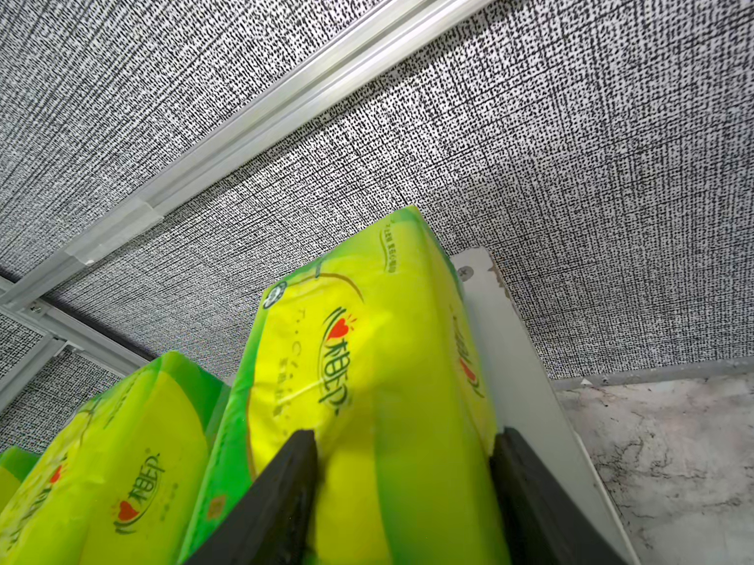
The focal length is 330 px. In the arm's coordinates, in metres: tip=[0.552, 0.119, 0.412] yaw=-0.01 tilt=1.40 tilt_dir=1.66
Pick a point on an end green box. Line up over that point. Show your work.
End green box: pixel (379, 360)
Spot straight below the gripper: (406, 452)
Offset right in the picture ≈ 0.002 m
Offset up in the picture ≈ 0.016 m
Picture right, in the arm's axes = (cos(yaw), sin(yaw)) = (cos(-0.01), sin(-0.01)) = (1.000, -0.010)
Picture up, in the arm's axes = (-sin(yaw), cos(yaw)) = (0.010, 1.000)
Move = offset right × picture right + offset up × picture up = 0.002 × (1.000, -0.010) + 0.016 × (0.010, 1.000) = (0.002, 0.016) m
Goal = tip + move = (0.552, 0.119) + (0.002, 0.016) = (0.554, 0.135) m
Distance to move = √(0.002² + 0.016²) = 0.016 m
Lined up before the move (within 0.02 m)? 0.016 < 0.02, so yes
